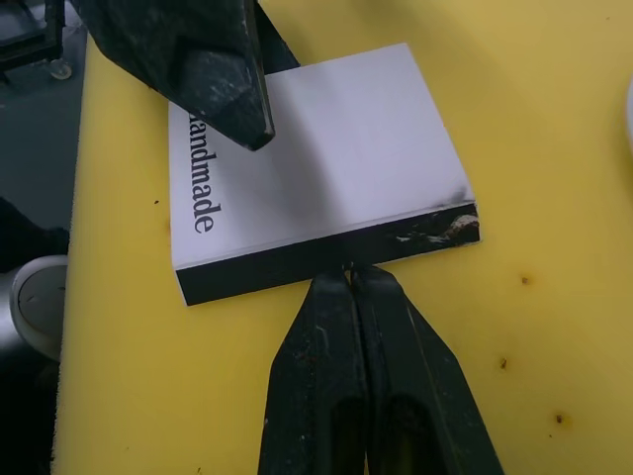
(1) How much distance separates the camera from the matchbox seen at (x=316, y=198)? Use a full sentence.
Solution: The depth of the matchbox seen at (x=316, y=198) is 10.7 cm.
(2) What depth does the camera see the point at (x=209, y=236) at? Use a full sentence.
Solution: The depth of the point at (x=209, y=236) is 10.6 cm.
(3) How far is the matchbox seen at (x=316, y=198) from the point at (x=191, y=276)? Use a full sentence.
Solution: The matchbox seen at (x=316, y=198) and the point at (x=191, y=276) sit about 4.0 cm from each other.
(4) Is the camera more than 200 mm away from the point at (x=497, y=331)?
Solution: Nope
